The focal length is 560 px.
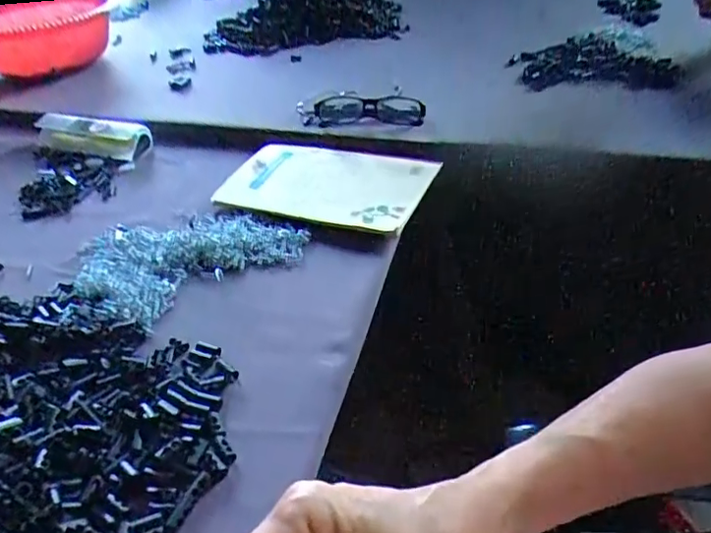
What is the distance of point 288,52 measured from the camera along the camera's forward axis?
0.893m

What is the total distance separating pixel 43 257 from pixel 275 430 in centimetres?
33.0

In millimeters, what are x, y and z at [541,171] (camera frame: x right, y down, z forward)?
(198, -101, 590)

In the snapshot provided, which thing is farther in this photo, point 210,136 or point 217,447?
point 210,136

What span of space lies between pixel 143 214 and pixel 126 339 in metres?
0.200

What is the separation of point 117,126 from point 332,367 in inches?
19.32

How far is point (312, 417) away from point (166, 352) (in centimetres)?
13.0

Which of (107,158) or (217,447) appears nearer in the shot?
(217,447)

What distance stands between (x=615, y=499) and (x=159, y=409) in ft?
0.932

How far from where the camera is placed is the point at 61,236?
0.570m

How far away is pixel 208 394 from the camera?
0.391 m

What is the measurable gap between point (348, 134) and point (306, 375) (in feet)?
1.189

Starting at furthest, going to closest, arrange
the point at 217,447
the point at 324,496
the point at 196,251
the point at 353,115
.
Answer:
the point at 353,115 > the point at 196,251 > the point at 217,447 > the point at 324,496

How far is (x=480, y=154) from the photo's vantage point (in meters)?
0.584

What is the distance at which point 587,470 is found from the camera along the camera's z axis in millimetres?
275

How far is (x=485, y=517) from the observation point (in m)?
0.228

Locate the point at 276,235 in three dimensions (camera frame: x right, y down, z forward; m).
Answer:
(-0.074, -0.029, 0.525)

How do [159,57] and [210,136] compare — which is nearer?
[210,136]

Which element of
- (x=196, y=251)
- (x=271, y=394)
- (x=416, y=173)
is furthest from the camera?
(x=416, y=173)

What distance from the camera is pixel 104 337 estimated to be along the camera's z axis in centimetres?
43.7

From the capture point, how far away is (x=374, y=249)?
1.701 feet

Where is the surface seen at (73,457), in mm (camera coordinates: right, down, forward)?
(-178, 121, 353)

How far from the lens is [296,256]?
510mm
